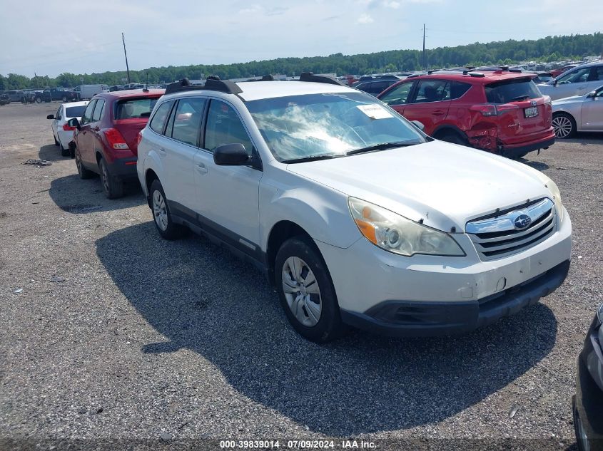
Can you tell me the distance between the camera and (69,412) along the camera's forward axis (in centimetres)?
325

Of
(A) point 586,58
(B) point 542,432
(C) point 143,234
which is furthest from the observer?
(A) point 586,58

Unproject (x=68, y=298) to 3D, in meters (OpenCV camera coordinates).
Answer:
(-2.26, 0.71, 4.99)

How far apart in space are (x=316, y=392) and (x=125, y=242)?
4.16 m

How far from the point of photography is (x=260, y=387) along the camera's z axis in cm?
336

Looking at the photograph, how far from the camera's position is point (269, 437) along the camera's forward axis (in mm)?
2918

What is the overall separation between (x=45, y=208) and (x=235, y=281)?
209 inches

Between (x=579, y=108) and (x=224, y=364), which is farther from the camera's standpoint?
(x=579, y=108)

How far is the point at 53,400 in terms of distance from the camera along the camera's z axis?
339cm

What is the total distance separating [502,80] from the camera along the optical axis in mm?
8602

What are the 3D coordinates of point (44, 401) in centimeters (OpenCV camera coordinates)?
(-169, 116, 339)

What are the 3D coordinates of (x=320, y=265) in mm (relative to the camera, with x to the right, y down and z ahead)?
(130, 270, 3471)

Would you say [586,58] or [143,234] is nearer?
[143,234]

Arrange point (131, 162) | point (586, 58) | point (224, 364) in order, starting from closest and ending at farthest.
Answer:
point (224, 364) → point (131, 162) → point (586, 58)

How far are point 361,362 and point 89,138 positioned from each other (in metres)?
7.76

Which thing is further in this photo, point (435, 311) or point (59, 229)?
point (59, 229)

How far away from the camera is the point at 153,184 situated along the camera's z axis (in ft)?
21.1

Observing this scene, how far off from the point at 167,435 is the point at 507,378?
213cm

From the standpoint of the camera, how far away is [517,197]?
3.45m

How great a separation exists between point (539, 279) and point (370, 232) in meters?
1.28

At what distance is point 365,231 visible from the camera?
10.5ft

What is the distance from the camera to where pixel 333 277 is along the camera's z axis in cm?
339

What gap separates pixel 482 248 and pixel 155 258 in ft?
12.9
